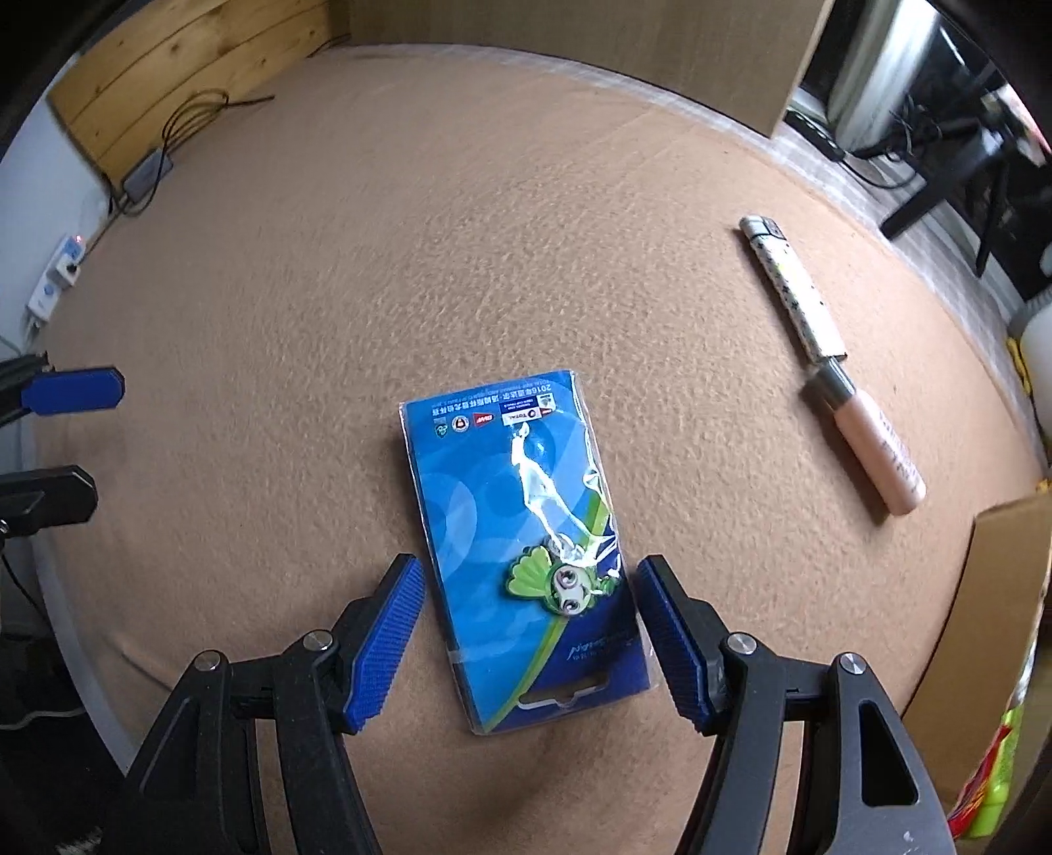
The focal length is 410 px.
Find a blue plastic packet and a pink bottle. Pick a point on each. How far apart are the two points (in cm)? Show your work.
Blue plastic packet: at (538, 610), depth ≈ 11.4 cm
Pink bottle: at (863, 425), depth ≈ 11.8 cm
Offset in the image plane ≈ 14.0 cm
Depth offset = 11.8 − 11.4 = 0.4 cm
Total distance = √(offset in the image plane² + depth offset²) = √(14.0² + 0.4²) = 14.0 cm
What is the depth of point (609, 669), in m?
0.110
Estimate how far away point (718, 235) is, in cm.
16.1
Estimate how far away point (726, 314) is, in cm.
14.8
